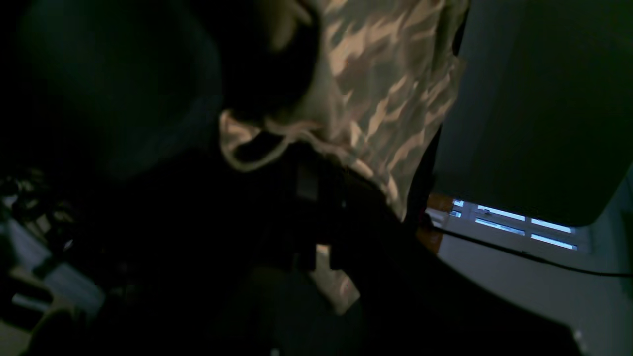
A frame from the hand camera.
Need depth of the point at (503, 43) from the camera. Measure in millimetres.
roughly 665 mm

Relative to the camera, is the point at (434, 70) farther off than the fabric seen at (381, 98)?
yes

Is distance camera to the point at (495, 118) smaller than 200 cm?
yes

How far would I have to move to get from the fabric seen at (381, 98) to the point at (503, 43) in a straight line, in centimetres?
roughly 67.0 cm

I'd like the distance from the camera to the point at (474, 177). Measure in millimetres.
roughly 905 mm

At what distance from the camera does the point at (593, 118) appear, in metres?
roughly 0.668 m

